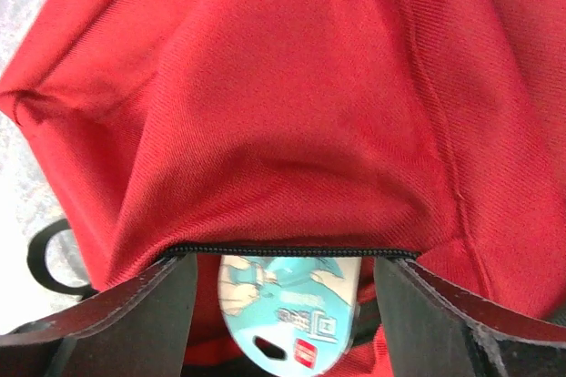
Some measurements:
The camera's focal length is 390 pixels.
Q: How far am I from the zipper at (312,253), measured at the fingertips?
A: My estimate: 0.4 inches.
